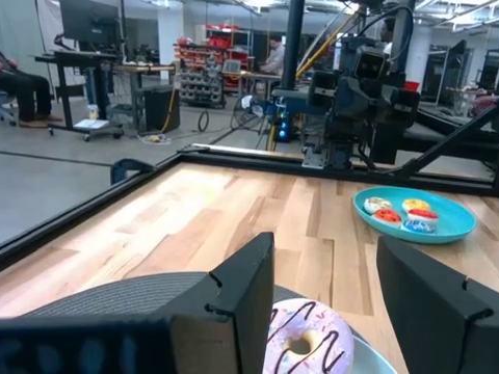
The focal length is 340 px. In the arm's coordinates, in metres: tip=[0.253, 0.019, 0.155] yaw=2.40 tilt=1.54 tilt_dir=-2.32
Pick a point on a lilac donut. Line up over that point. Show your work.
Lilac donut: pixel (304, 338)
Where the gripper would land: below the image
Gap right in the image ≈ 0.005 m
Gap up in the image ≈ 0.109 m
Image right, in the arm's axes = (cos(yaw), sin(yaw)) = (cos(2.40), sin(2.40)) = (-0.737, 0.675)
Image up, in the arm's axes = (-sin(yaw), cos(yaw)) = (-0.675, -0.737)
Move = gap right × image right + gap up × image up = 0.005 × (-0.737, 0.675) + 0.109 × (-0.675, -0.737) = (-0.077, -0.077) m
Target = tip + move = (0.253, 0.019) + (-0.077, -0.077) = (0.176, -0.058) m
Distance to move = √((-0.077)² + (-0.077)²) = 0.109 m
Lined up before the move (within 0.02 m)? 0.109 ≥ 0.02, so no
